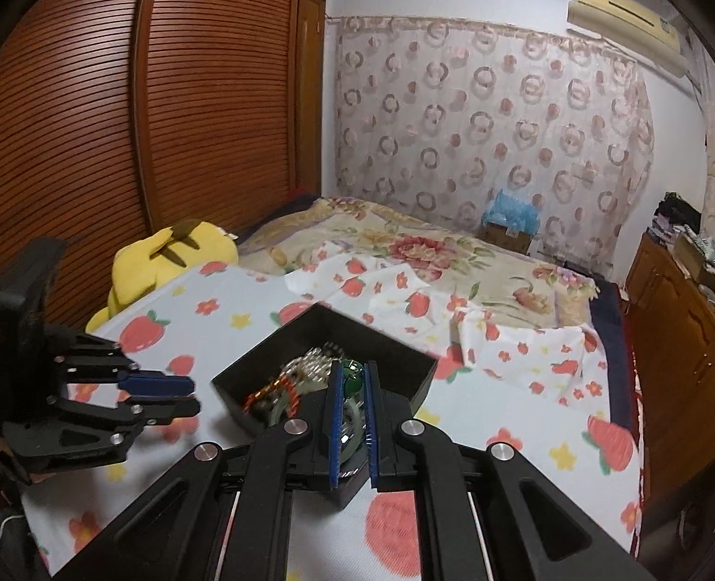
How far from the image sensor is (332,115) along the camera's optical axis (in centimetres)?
197.6

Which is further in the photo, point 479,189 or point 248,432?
point 479,189

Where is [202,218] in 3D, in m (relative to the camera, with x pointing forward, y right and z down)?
(0.924, -0.562, -0.267)

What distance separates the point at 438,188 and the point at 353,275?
4.306 feet

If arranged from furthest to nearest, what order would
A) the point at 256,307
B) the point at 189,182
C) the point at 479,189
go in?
1. the point at 479,189
2. the point at 189,182
3. the point at 256,307

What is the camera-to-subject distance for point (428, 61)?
56.99 inches

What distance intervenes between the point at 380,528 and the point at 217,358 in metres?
0.233

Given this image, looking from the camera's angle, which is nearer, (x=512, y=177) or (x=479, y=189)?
(x=512, y=177)

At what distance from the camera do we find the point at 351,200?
141.6 centimetres

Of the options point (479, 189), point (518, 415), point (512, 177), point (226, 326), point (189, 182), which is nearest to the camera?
point (518, 415)

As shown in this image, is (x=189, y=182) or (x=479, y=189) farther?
(x=479, y=189)

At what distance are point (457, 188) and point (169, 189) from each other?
1726 mm

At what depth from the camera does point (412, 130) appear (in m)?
1.771

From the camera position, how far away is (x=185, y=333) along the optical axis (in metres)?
0.311

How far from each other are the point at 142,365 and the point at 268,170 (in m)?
1.071

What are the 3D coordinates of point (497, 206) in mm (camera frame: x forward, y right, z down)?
(1716, 936, -566)

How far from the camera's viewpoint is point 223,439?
8.06 inches

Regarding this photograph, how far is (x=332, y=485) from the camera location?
0.065 metres

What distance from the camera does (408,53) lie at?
1.472 m

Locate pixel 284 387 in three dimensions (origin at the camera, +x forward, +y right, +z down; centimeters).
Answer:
(21.7, -5.8, 7.7)

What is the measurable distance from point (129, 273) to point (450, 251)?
110.0 cm

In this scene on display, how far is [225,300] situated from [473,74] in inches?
77.13

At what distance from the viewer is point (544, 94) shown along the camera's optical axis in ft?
3.919
